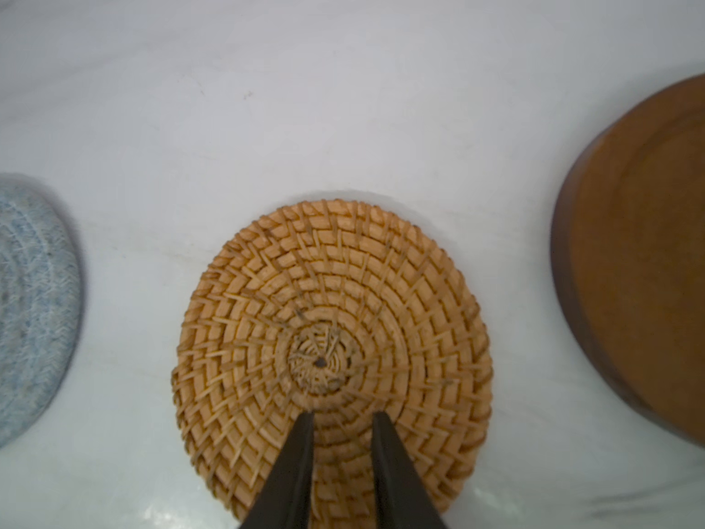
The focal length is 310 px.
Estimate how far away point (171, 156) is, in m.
0.126
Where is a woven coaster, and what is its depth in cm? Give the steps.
Pixel: (331, 294)
Edge pixels: (183, 319), (487, 426)
Size in pixels = √((487 − 183)² + (426 − 319)²) = 322 px
Physical size ≈ 10.0 cm
Depth = focal length × physical size / size in pixels = 310 × 10.0 / 322 = 9.6 cm
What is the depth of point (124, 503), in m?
0.107
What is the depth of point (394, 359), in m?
0.094
